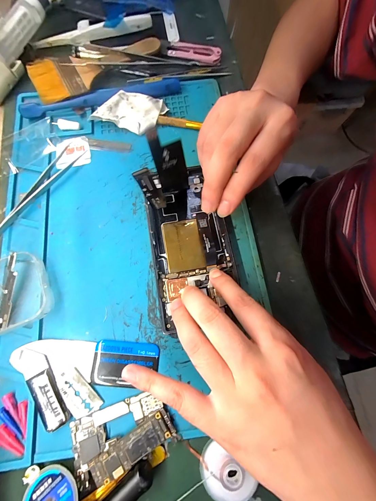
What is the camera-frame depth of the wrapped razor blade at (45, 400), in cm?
17.6
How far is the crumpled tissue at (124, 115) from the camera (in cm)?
25.6
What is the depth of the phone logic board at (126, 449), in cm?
17.0
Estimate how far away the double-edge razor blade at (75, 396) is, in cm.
18.1
